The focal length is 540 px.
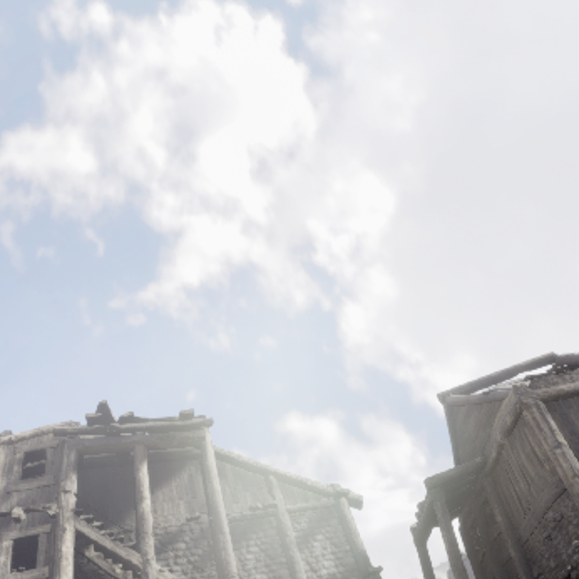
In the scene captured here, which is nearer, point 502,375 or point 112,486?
point 112,486

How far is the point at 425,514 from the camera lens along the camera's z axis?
1934 centimetres

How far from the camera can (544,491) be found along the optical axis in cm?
1490

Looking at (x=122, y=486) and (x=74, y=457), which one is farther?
(x=122, y=486)

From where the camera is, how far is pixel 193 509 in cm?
1881

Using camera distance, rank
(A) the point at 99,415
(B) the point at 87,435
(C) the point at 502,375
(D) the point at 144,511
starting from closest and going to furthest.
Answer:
(D) the point at 144,511 → (A) the point at 99,415 → (B) the point at 87,435 → (C) the point at 502,375

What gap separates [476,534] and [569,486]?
9.13 meters

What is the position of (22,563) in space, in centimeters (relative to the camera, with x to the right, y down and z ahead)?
(-925, 954, 1796)

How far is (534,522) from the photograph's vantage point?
15.8 metres

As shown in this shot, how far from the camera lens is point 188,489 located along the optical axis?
19309 millimetres

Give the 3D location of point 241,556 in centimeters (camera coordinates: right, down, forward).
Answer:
(-167, 924, 1795)

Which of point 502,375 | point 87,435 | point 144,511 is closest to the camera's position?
point 144,511

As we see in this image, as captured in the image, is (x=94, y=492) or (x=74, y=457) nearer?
(x=74, y=457)

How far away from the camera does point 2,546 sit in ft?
48.6

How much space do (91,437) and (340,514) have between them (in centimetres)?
947

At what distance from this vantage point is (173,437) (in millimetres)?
18307

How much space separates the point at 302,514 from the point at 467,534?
7.26 metres

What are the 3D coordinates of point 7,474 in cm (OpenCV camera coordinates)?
(-891, 592, 1647)

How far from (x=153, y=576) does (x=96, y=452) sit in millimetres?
4564

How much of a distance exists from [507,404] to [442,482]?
4.10 metres

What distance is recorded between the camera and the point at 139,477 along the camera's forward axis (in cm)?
1696

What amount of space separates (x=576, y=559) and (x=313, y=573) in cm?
988

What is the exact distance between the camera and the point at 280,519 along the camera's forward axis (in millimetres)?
19006
